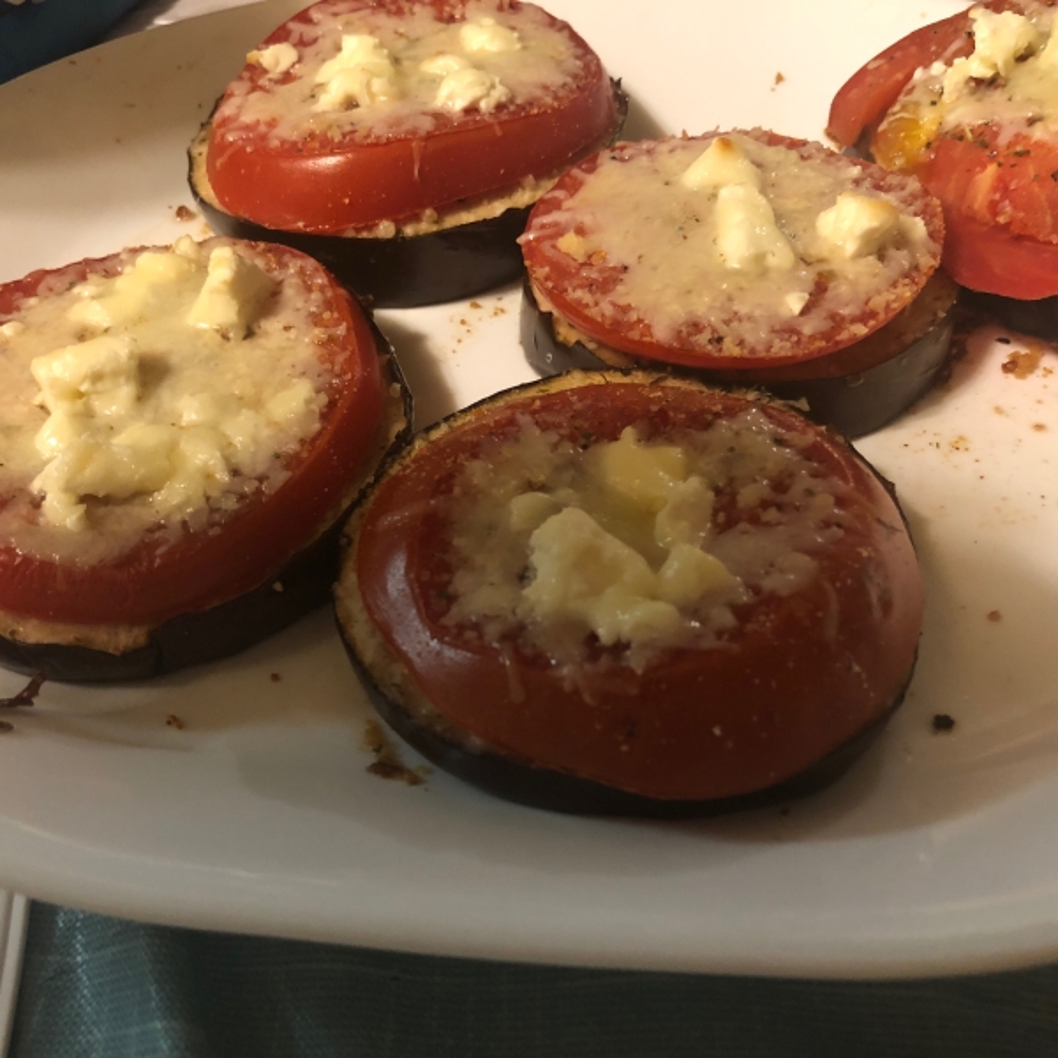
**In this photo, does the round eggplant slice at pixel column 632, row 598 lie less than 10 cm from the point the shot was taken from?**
No.

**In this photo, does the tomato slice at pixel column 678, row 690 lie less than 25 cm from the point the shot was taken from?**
Yes.

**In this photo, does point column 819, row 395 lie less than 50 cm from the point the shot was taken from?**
Yes.

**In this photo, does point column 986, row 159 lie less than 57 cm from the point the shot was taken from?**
Yes.

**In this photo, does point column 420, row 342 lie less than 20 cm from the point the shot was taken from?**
No.

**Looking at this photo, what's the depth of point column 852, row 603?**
0.207 m.

